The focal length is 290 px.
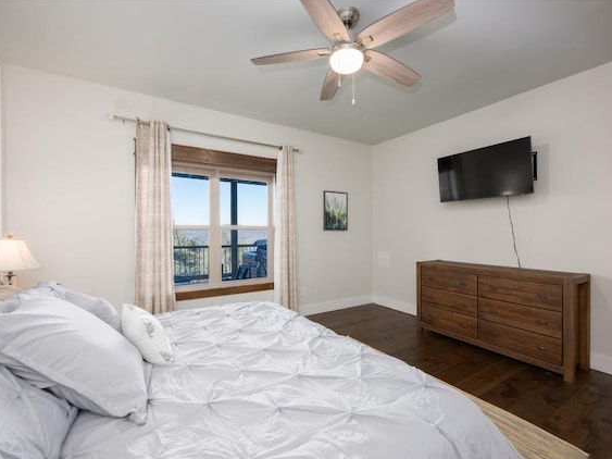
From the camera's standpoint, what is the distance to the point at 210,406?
1068 millimetres

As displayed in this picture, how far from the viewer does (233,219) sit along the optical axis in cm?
401

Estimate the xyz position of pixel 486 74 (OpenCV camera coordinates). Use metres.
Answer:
(1.71, -1.47, 2.72)

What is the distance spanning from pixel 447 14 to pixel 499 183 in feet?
6.12

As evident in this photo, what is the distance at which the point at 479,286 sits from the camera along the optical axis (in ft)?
9.71

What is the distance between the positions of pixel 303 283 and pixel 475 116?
3.11 m

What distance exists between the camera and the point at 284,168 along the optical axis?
3957 mm

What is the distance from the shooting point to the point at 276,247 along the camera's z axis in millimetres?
3915

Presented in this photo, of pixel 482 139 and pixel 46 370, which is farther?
pixel 482 139

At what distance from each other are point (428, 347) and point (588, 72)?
3041mm

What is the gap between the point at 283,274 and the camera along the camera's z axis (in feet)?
12.7

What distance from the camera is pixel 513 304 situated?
2699 millimetres

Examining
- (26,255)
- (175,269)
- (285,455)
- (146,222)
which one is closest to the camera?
(285,455)

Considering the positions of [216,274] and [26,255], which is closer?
[26,255]

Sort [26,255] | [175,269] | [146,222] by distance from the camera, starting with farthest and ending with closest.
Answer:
[175,269] → [146,222] → [26,255]

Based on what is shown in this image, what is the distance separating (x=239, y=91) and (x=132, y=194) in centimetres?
159

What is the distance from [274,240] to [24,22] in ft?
9.80

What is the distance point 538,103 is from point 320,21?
8.85 feet

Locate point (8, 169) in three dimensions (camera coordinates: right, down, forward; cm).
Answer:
(-267, -54, 261)

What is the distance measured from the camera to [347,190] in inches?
184

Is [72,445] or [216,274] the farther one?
[216,274]

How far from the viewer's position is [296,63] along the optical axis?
101 inches

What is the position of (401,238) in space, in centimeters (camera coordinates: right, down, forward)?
(149, 14, 447)
